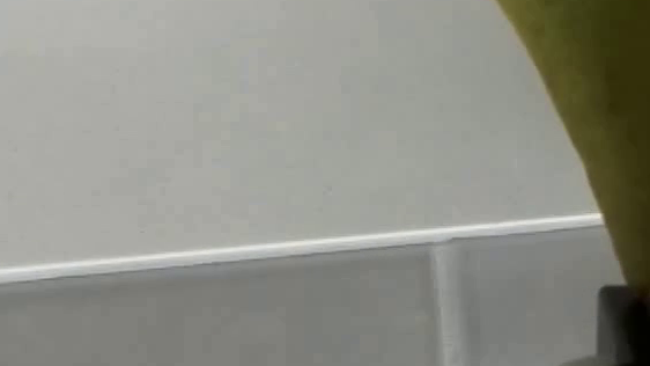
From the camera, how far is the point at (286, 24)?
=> 26.5 centimeters
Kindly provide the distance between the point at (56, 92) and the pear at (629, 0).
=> 17.8 centimeters
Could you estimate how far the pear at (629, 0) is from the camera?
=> 13.2 centimeters
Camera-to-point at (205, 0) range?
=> 26.5 centimeters
